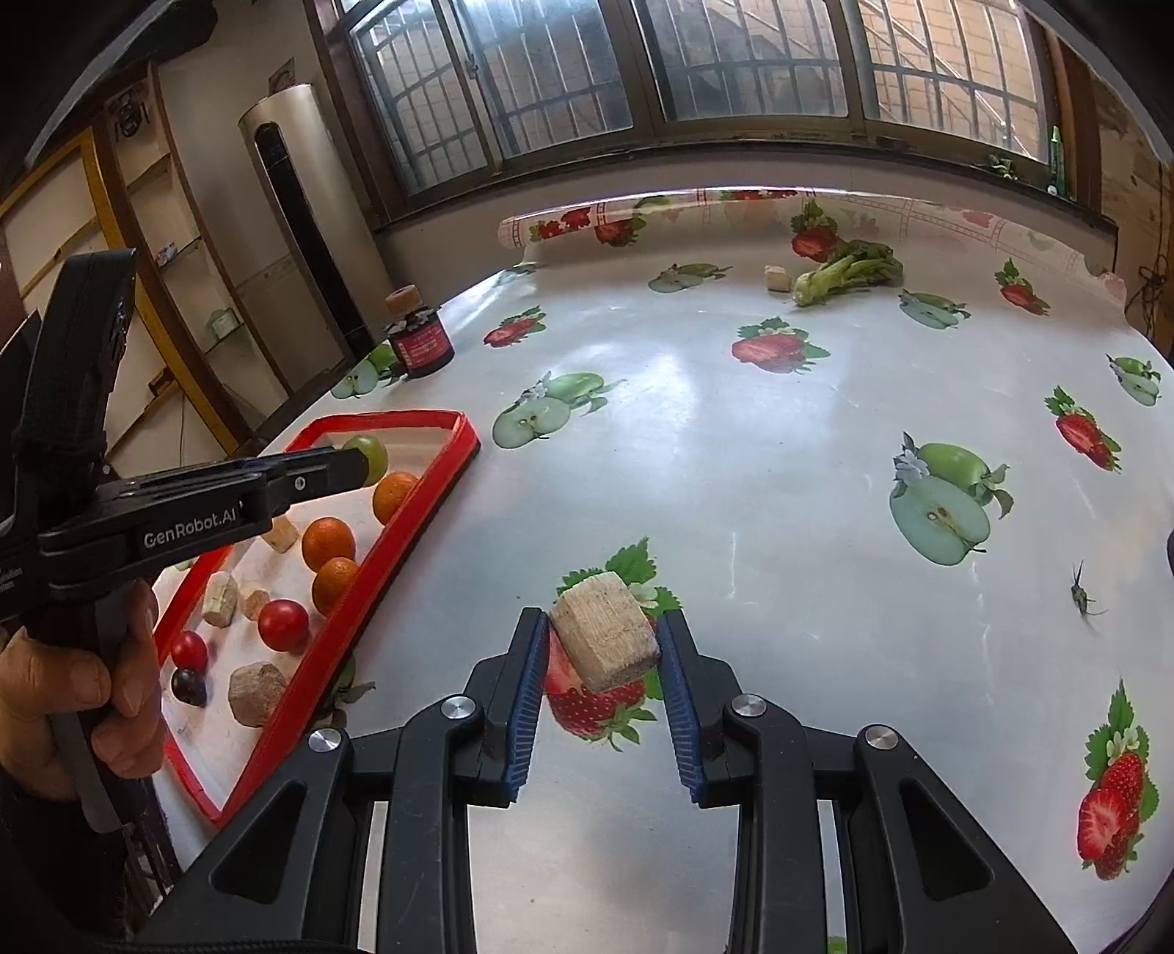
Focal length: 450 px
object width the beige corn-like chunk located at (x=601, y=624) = 2 cm
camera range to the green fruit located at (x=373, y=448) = 19 cm
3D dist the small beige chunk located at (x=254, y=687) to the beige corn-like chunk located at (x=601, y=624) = 20 cm
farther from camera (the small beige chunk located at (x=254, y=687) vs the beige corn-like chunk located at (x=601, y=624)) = The small beige chunk
